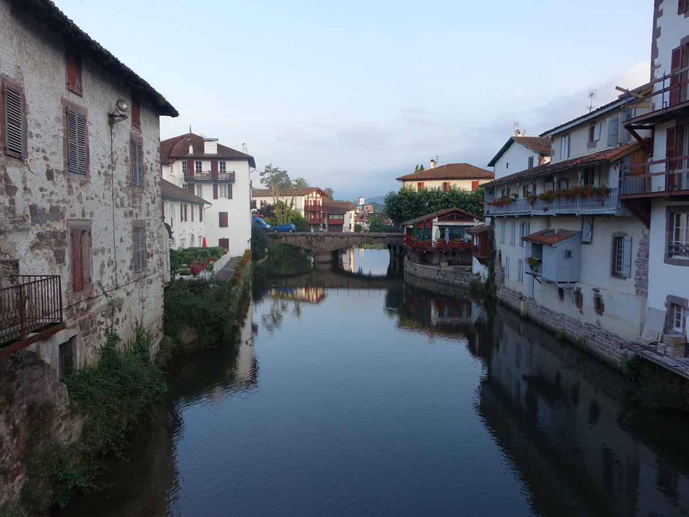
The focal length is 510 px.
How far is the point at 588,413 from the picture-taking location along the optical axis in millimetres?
16562

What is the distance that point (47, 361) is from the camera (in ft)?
34.9

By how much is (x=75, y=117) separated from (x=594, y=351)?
20.6 metres

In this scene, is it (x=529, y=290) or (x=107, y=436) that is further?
(x=529, y=290)

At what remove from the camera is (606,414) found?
645 inches

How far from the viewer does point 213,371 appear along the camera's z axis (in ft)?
65.6

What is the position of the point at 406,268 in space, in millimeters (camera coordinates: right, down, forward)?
(6519, 1061, 53844)

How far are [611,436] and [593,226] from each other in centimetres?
1017

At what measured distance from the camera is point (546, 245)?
2398 cm

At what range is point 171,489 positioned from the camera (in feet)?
38.7

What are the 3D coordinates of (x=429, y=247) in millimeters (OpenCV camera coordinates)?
(7939, -989, 47469)

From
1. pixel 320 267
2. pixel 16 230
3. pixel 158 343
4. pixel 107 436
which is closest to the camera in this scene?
pixel 16 230

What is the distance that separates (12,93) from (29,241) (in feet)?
9.25

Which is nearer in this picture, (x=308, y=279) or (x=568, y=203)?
(x=568, y=203)

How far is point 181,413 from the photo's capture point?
1602 cm

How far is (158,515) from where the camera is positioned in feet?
35.2

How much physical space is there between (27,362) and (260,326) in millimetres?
19311

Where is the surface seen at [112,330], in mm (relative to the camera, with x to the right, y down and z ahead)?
(-6585, 2027, 14453)

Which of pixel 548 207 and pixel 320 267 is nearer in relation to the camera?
pixel 548 207

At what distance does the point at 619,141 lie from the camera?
70.5 feet

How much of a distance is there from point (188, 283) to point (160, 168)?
23.3ft

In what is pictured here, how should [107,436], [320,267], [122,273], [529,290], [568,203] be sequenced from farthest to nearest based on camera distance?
[320,267], [529,290], [568,203], [122,273], [107,436]

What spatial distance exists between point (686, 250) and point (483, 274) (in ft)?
77.0
